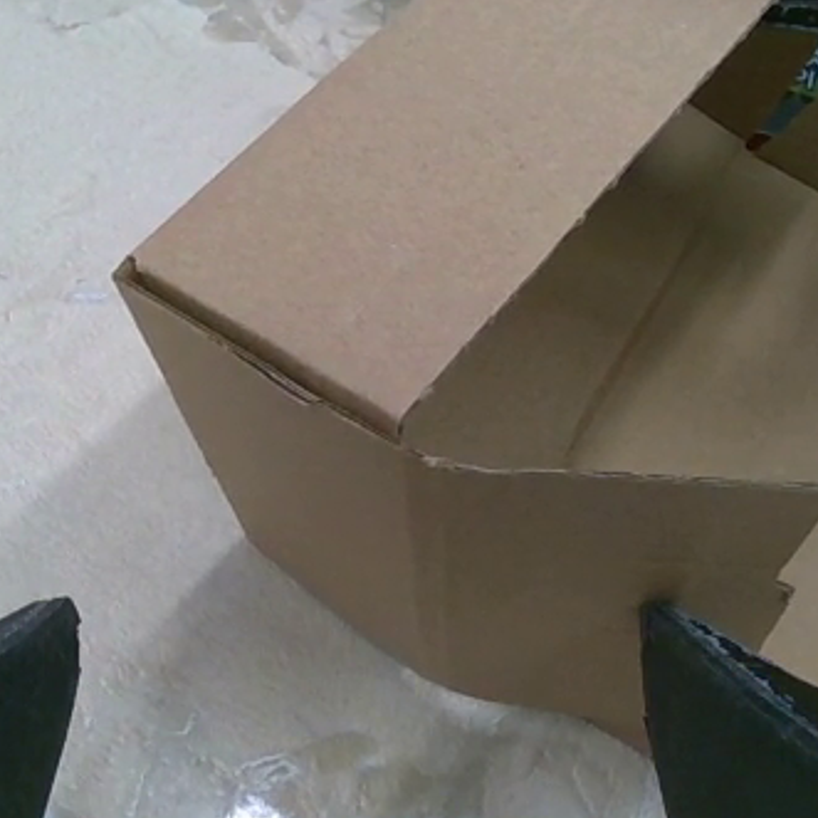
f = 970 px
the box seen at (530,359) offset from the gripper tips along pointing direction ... 100mm
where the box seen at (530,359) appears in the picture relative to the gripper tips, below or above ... above
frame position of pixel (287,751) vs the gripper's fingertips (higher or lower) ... lower
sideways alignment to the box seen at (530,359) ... 39mm to the right
